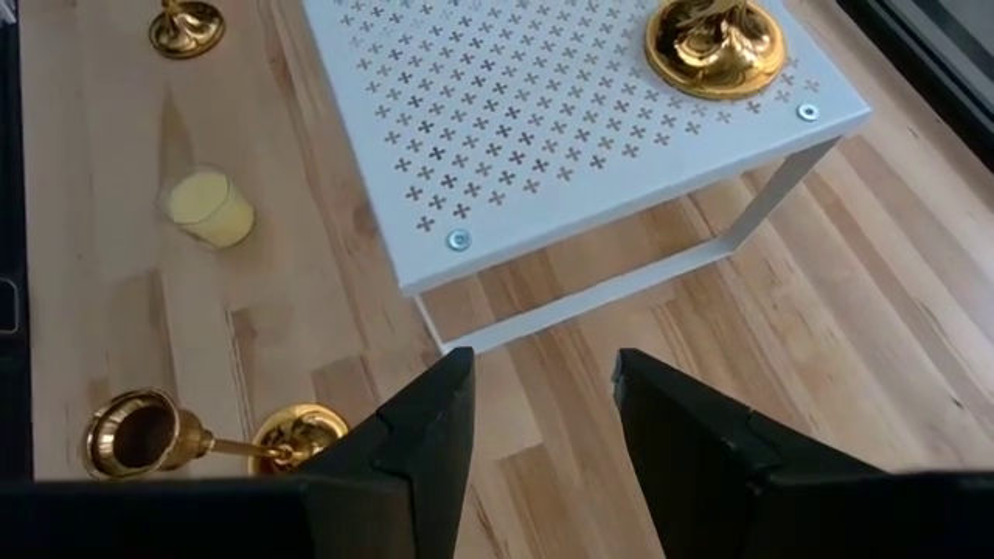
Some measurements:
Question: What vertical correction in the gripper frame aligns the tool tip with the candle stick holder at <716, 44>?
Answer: 7.7 cm up

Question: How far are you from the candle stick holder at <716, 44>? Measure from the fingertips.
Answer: 19.8 cm

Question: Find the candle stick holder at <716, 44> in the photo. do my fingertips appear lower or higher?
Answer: lower

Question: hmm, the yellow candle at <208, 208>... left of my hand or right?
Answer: left

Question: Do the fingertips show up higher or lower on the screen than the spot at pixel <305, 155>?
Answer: lower

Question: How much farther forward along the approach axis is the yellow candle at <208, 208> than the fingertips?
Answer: 25.0 cm

